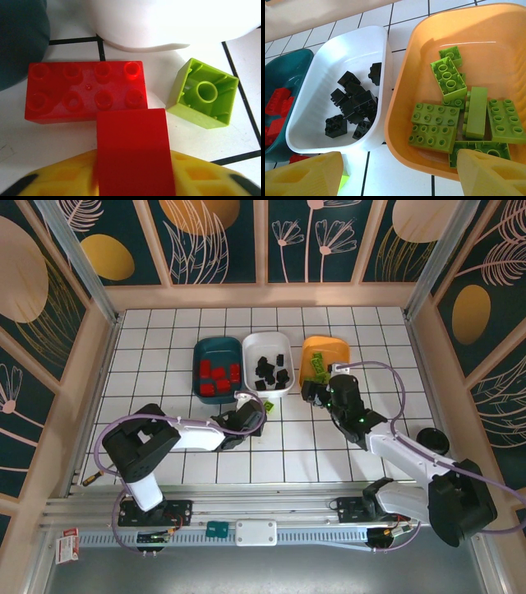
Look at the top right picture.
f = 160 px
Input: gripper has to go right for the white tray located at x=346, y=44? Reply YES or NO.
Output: NO.
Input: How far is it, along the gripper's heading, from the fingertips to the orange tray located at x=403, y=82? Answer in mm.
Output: 148 mm.
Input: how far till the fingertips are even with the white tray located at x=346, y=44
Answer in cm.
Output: 30.0 cm.
